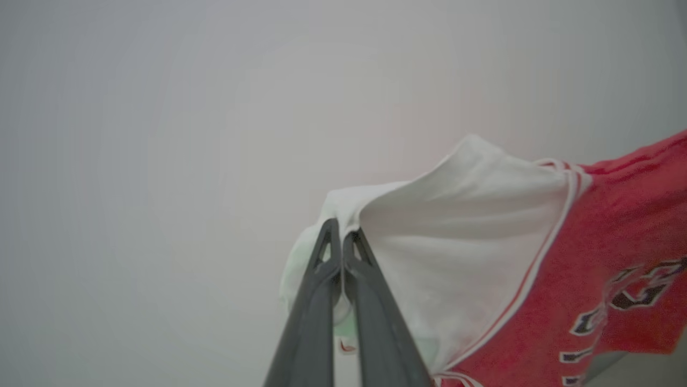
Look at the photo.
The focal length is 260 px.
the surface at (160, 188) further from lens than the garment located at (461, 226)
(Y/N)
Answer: Y
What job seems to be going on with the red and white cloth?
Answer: Handling or folding laundry
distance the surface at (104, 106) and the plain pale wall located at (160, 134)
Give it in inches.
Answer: The distance is about 2.8 inches.
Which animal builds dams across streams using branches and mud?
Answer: Beavers build dams from branches and mud.
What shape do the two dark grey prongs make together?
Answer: Together they make a narrow upside-down V.
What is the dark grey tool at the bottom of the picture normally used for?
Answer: It is normally used for picking up and holding things.
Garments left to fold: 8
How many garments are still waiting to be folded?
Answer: There are 8 garments left to fold.
